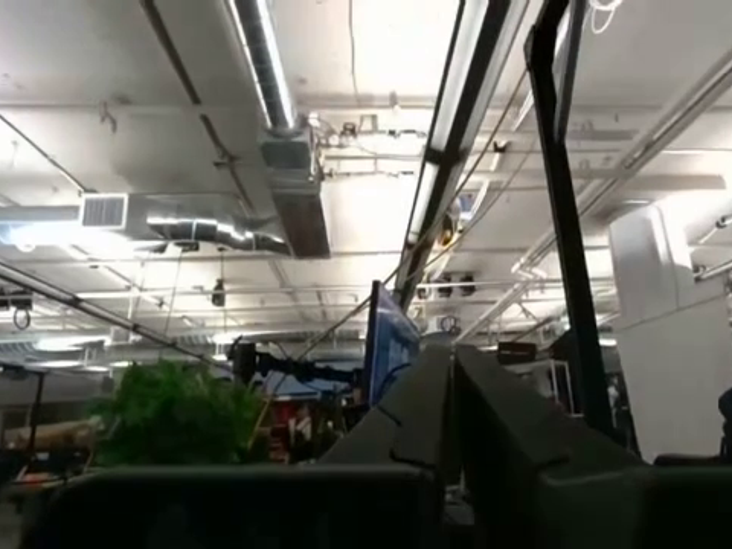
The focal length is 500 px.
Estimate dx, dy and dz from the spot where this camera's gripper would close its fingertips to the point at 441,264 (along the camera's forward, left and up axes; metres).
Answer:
(4.576, -0.709, 0.114)

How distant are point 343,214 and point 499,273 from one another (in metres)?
1.85

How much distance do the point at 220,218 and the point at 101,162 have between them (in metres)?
0.80

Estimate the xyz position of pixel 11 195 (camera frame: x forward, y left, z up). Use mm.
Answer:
(3620, 2457, 546)

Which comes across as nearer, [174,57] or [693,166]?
[174,57]

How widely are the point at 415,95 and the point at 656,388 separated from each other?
114.00 inches

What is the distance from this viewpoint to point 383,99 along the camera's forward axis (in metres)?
2.70

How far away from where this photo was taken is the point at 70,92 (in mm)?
2724

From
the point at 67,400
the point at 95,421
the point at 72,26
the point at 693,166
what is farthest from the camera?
the point at 67,400

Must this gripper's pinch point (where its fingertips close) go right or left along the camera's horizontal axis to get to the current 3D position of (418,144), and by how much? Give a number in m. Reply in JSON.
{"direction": "right", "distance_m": 0.309}

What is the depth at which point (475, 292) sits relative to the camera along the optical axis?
499.5cm

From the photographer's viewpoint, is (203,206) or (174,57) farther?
(203,206)

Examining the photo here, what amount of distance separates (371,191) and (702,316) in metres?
2.60

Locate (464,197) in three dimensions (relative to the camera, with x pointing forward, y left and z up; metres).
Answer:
(3.452, -0.699, 0.543)

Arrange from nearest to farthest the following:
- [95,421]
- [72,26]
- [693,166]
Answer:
[95,421] < [72,26] < [693,166]

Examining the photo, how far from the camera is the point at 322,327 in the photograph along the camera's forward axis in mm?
5761

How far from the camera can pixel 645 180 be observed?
11.469 ft

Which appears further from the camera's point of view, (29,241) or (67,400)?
(67,400)

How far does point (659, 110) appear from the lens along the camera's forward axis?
9.153 feet

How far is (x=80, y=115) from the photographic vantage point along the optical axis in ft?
9.46

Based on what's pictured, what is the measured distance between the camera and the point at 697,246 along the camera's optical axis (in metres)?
4.35

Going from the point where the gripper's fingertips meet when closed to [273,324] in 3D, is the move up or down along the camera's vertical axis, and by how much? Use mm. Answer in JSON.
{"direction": "down", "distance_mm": 543}

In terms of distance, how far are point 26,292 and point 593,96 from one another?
525.4 cm

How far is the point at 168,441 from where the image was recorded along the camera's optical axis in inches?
24.63

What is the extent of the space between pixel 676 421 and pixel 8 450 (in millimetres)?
5578

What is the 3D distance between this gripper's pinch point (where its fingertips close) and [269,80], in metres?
2.42

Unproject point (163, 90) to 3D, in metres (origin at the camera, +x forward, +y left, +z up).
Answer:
(2.700, 1.061, 0.971)
